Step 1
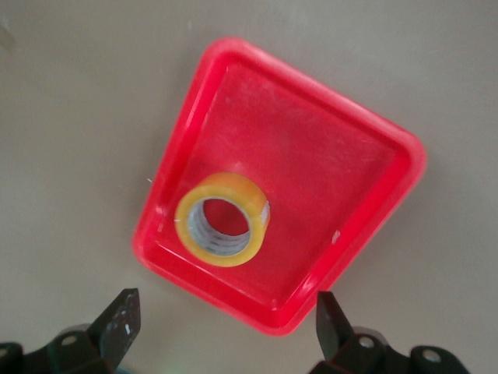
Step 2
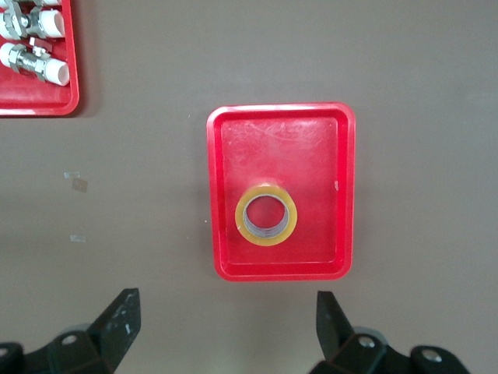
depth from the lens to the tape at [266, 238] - 55.1 cm
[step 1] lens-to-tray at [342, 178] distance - 36.1 cm
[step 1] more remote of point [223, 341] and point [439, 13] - Point [223, 341]
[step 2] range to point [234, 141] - 56.9 cm
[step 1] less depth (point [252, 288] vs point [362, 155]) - Point [362, 155]
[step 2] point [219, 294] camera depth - 62.5 cm
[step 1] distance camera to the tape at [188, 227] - 38.0 cm
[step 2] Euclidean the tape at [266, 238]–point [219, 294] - 17.6 cm
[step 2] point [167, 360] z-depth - 65.6 cm
